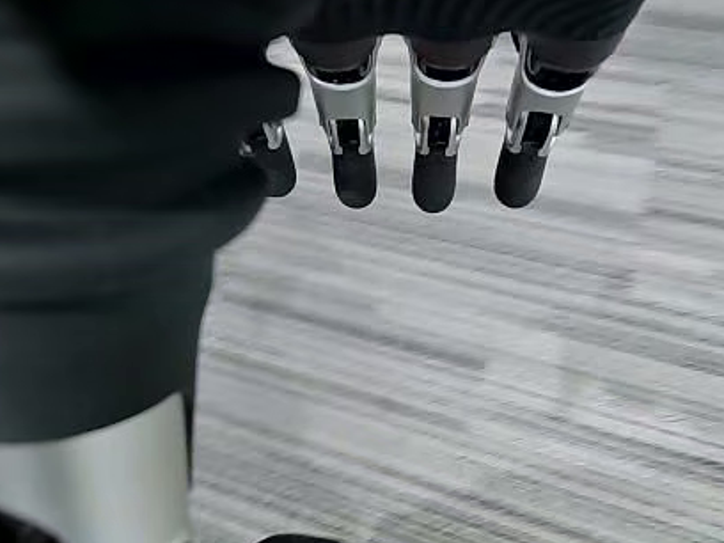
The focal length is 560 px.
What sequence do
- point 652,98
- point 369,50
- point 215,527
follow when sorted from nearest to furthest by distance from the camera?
point 369,50 → point 215,527 → point 652,98

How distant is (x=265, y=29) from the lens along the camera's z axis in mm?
66

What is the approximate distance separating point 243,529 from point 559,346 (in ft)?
1.202

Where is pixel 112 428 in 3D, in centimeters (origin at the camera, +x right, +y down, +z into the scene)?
(-2.8, 1.8, 6.5)

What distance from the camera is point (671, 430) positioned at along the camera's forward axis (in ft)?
1.642

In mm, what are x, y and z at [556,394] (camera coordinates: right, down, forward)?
(193, 122, 536)

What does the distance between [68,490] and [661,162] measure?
2.250ft

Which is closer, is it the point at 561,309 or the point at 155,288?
the point at 155,288

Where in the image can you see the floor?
(712, 391)

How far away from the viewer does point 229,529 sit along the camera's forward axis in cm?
55.2

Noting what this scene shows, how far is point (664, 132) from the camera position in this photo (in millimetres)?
636

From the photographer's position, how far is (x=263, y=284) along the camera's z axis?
2.166 feet

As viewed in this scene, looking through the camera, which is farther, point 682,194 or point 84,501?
point 682,194

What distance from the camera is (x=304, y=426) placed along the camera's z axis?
0.576m

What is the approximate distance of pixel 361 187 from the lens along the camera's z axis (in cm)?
20.3

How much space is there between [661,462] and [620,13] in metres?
0.510

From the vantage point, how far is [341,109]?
163mm
